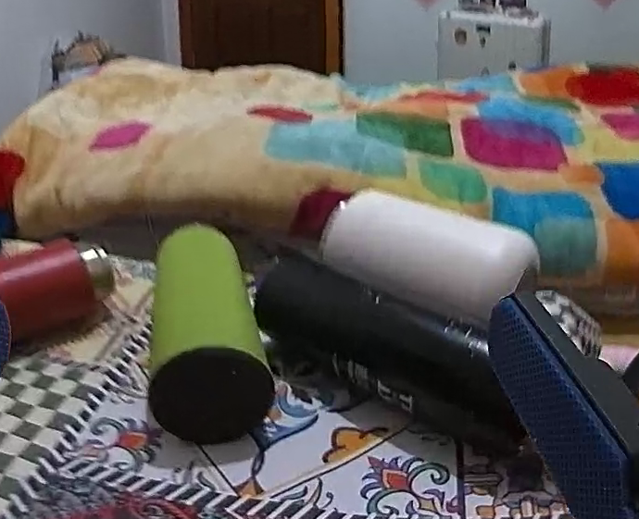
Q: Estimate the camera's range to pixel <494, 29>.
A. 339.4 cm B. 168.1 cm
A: B
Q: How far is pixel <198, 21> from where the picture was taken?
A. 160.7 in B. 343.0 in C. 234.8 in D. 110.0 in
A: D
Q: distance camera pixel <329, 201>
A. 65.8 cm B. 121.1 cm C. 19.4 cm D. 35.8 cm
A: A
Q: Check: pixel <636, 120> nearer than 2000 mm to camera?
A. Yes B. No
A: A
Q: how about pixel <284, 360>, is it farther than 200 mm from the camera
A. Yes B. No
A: A
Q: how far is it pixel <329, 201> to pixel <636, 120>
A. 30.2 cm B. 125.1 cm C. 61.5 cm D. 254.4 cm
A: C
